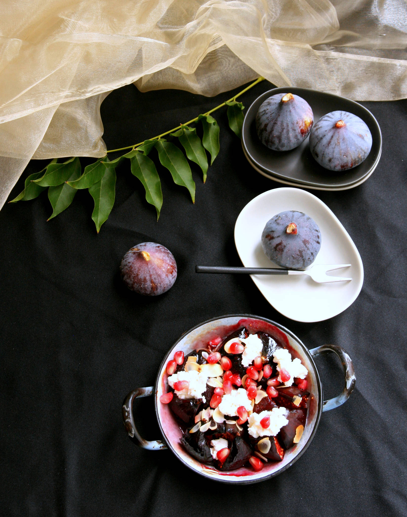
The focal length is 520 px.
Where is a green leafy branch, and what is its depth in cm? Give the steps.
Pixel: (139, 166)
Edge pixels: (11, 201), (241, 126)
Size in the image = √((241 − 11)² + (201 − 126)²) = 242 px
Actual size ≈ 20.9 cm
Depth = focal length × actual size ÷ size in the image = 520 × 20.9 ÷ 242 = 44.9 cm
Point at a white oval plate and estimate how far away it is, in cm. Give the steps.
Pixel: (300, 287)
Edge pixels: (255, 197), (340, 312)
Size in the image = √((340 − 255)² + (312 − 197)²) = 143 px
Actual size ≈ 12.2 cm
Depth = focal length × actual size ÷ size in the image = 520 × 12.2 ÷ 143 = 44.4 cm
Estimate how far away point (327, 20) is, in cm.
44.4
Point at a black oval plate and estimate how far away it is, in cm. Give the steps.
Pixel: (302, 154)
Edge pixels: (242, 140), (380, 147)
Size in the image = √((380 − 242)² + (147 − 140)²) = 138 px
Actual size ≈ 12.1 cm
Depth = focal length × actual size ÷ size in the image = 520 × 12.1 ÷ 138 = 45.6 cm
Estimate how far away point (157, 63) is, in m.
0.414
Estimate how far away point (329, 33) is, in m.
0.452
